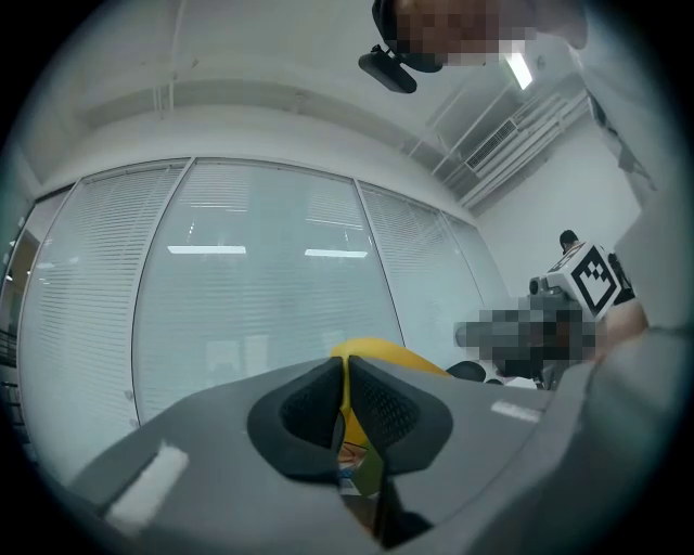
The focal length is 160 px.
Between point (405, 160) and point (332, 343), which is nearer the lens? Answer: point (332, 343)
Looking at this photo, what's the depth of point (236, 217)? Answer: around 0.61 metres
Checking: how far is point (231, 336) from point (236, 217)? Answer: around 0.50 metres
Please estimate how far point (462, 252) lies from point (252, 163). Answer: around 1.85 metres
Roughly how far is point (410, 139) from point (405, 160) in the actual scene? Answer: around 0.40 metres
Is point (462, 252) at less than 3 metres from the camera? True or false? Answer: true
